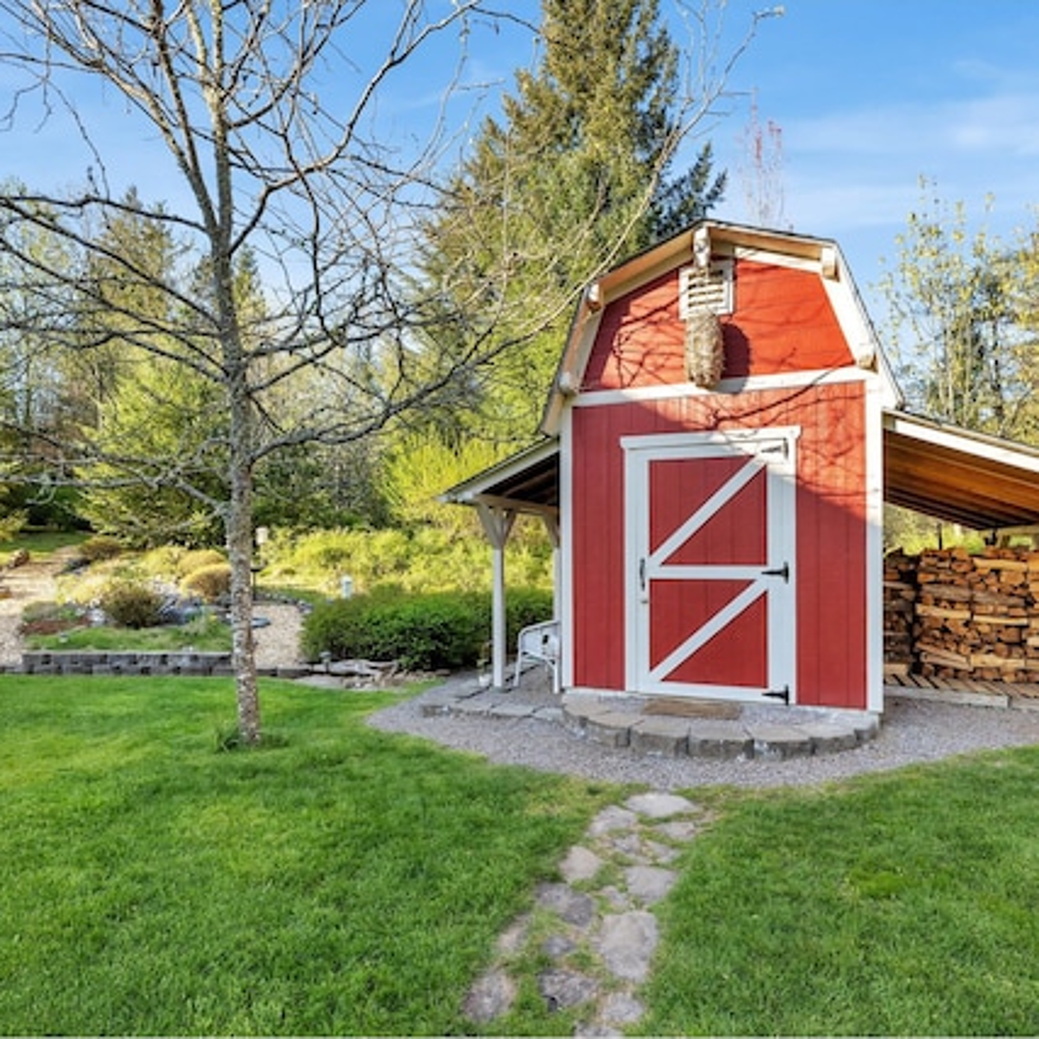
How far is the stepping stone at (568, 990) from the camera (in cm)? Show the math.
Opposite edges: (539, 988), (598, 988)
Actual size ≈ 18.3 cm
Apparent size = 598 − 539 = 59 px
Focal length ≈ 740 px
Distance from the camera = focal length × actual size / apparent size = 740 × 18.3 / 59 = 229.5 cm
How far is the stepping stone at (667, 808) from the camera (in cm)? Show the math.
Opposite edges: (625, 804), (701, 809)
Actual size ≈ 38.6 cm
Apparent size = √((701 − 625)² + (809 − 804)²) = 76 px
Distance from the camera = focal length × actual size / apparent size = 740 × 38.6 / 76 = 375.8 cm
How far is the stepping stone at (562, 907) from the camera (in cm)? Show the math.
Opposite edges: (537, 891), (595, 916)
Actual size ≈ 23.5 cm
Apparent size = √((595 − 537)² + (916 − 891)²) = 63 px
Distance from the camera = focal length × actual size / apparent size = 740 × 23.5 / 63 = 276.0 cm
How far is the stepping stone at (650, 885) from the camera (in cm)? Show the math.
Opposite edges: (624, 880), (676, 880)
Actual size ≈ 20.5 cm
Apparent size = 676 − 624 = 52 px
Distance from the camera = focal length × actual size / apparent size = 740 × 20.5 / 52 = 291.7 cm
